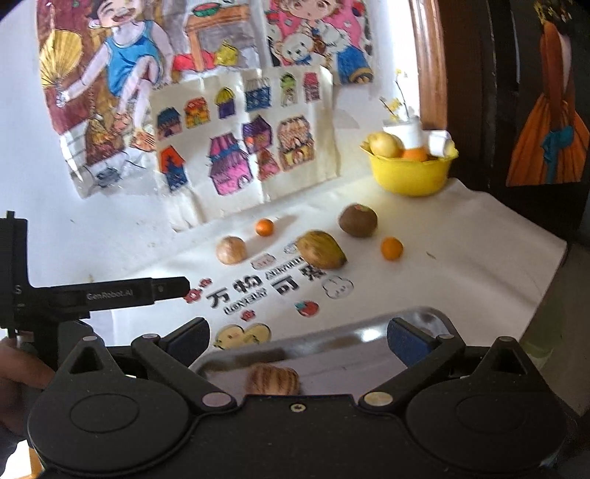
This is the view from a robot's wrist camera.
greater camera distance (the striped fruit @ (273, 380), the metal tray @ (369, 335)): the metal tray
distance camera to the spot at pixel (280, 334): 32.5cm
the spot at pixel (389, 108) distance to camera: 52.7cm
the spot at pixel (490, 257) z distance from camera: 36.3cm
